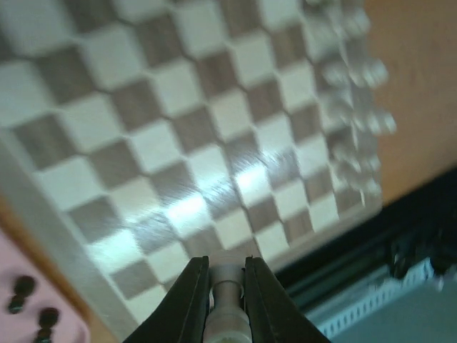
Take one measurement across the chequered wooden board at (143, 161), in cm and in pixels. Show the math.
Actual span: about 23.2 cm
Edge pixels: (25, 161), (330, 161)
Span in the image = 330 - 25 = 305 px
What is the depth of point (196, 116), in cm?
19.7
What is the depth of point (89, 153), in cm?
18.2
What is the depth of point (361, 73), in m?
0.19
